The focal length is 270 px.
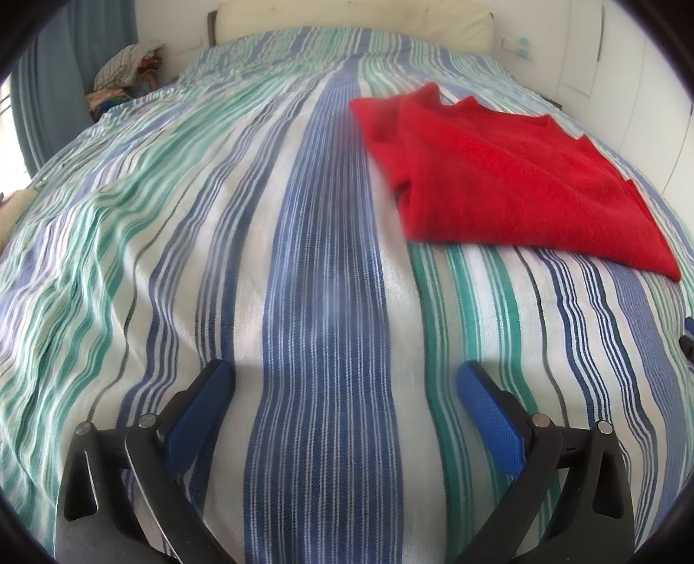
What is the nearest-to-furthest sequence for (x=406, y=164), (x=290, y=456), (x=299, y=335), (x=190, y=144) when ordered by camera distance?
1. (x=290, y=456)
2. (x=299, y=335)
3. (x=406, y=164)
4. (x=190, y=144)

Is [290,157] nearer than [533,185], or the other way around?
[533,185]

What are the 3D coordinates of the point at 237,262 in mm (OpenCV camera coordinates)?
(-46, -11, 110)

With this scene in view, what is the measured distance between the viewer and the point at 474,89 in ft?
1.301

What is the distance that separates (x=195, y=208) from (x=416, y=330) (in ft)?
0.445

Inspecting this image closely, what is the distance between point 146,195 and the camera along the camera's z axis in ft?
0.494

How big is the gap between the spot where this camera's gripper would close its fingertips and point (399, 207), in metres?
0.082

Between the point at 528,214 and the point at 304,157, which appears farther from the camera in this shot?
the point at 304,157

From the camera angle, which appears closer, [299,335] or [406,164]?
[299,335]

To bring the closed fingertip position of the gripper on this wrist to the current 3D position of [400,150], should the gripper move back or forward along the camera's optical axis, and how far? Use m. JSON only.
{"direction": "forward", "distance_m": 0.028}

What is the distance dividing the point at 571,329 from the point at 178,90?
114.7 centimetres

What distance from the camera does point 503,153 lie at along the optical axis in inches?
5.34

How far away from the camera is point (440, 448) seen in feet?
0.222

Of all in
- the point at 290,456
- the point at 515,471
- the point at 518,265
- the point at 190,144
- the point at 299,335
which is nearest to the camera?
the point at 515,471

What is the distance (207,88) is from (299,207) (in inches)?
26.72

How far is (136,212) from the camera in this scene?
137 mm

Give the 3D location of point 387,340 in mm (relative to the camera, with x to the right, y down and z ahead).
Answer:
(15, 18, 90)

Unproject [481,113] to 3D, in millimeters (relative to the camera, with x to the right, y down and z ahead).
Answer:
(165, -209, 240)

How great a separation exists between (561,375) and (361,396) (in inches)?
3.18

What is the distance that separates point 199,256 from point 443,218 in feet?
0.385

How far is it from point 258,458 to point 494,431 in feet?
0.232

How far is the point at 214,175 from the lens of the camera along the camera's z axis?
0.160m

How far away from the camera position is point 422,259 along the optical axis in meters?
0.113

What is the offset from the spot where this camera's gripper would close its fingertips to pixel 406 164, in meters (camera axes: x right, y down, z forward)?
(0.038, -0.108, 0.015)

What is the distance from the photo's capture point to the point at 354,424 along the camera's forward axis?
7.2cm

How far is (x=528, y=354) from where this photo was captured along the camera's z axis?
0.275 feet

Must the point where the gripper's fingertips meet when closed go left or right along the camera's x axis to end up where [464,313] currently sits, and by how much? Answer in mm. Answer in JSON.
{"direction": "right", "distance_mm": 47}
